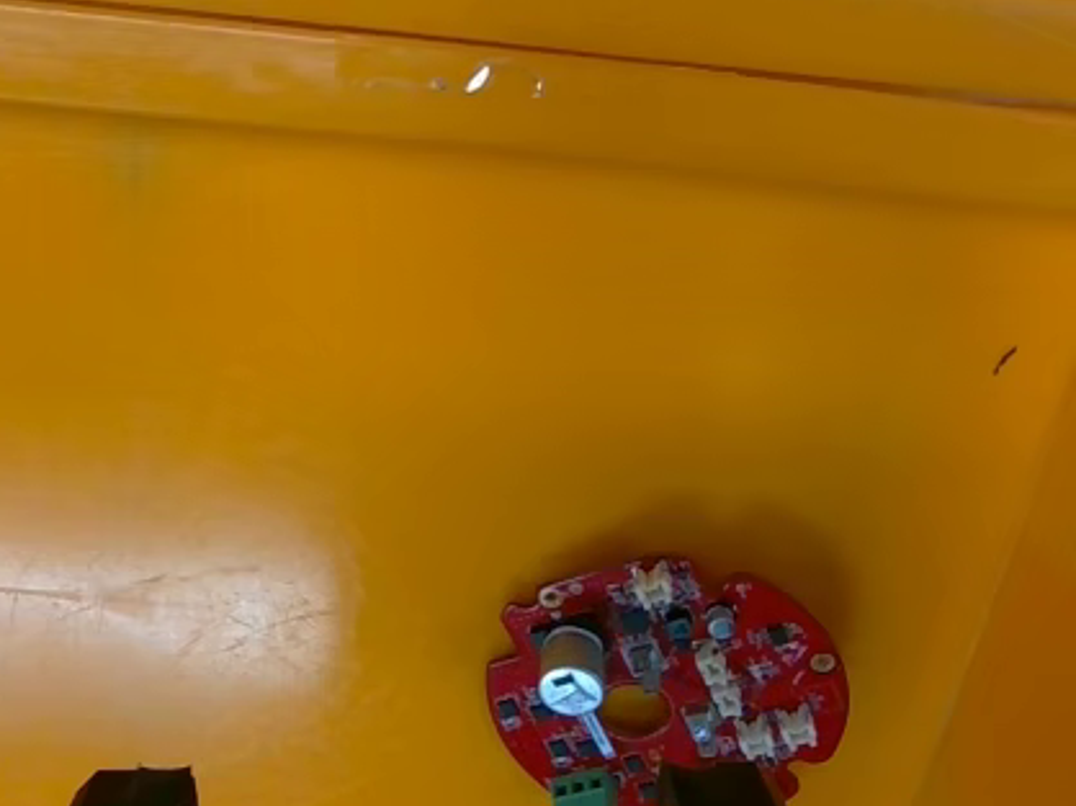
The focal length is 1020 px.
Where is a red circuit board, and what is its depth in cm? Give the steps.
Pixel: (791, 691)
Edge pixels: (498, 725), (835, 651)
Size in pixels = √((835 - 498)² + (725 - 651)²) = 345 px
Actual size ≈ 8.9 cm
Distance from the camera = focal length · actual size / size in pixels = 1020 · 8.9 / 345 = 26.3 cm
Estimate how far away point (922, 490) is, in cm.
25.1
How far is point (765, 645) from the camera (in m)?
0.250
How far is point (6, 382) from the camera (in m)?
0.239
